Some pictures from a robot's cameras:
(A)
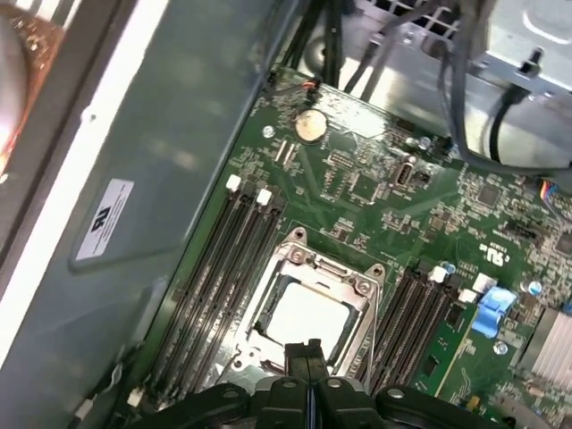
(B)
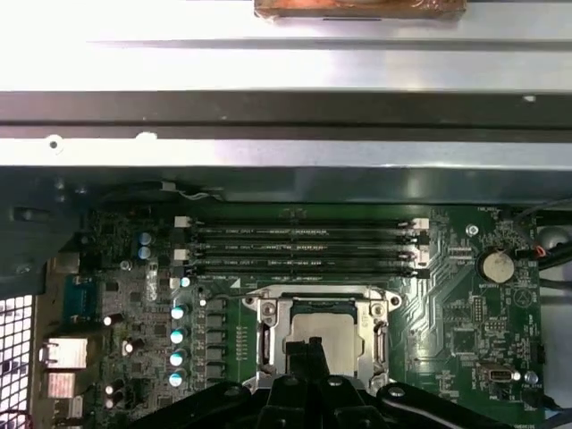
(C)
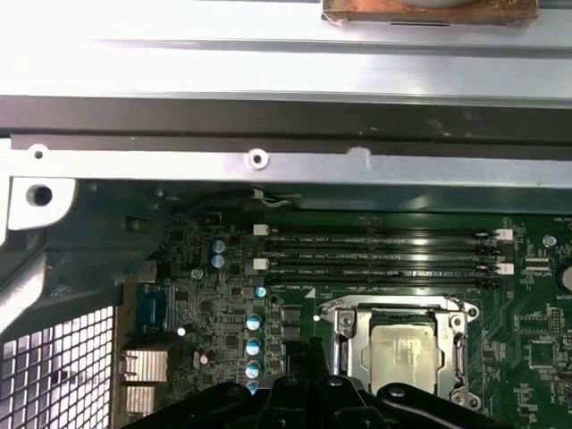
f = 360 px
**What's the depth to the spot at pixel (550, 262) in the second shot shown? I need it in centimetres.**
23.9 cm.

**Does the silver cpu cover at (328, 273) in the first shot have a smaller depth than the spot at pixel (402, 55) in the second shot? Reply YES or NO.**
YES.

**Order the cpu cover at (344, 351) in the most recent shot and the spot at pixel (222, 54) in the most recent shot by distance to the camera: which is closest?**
The cpu cover at (344, 351) in the most recent shot.

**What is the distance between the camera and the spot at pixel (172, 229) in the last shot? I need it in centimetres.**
22.7 cm.

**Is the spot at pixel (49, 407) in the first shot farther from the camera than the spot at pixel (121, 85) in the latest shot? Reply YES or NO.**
NO.

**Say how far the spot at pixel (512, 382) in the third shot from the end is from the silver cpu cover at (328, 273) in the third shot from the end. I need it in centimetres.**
13.9 cm.

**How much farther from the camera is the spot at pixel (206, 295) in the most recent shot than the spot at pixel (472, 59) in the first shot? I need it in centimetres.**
6.7 cm.

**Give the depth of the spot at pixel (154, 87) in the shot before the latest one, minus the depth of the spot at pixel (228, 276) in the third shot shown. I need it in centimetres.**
3.7 cm.

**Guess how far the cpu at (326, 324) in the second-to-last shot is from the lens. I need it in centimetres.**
22.0 cm.

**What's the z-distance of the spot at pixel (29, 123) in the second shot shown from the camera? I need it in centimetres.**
8.7 cm.

